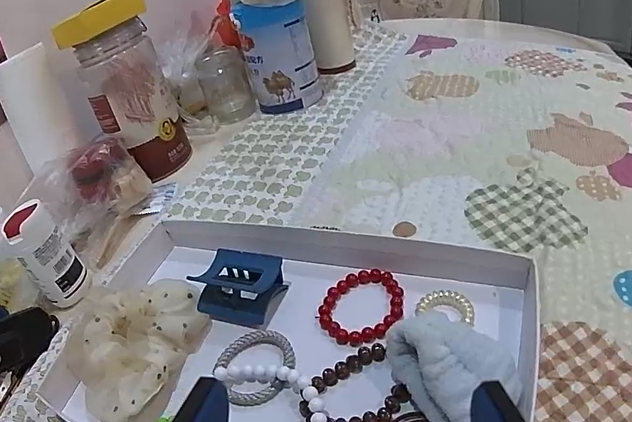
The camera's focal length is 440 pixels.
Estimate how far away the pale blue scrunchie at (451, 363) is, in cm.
25.7
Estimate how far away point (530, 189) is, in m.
0.393
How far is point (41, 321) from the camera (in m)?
0.145
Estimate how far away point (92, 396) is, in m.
0.277
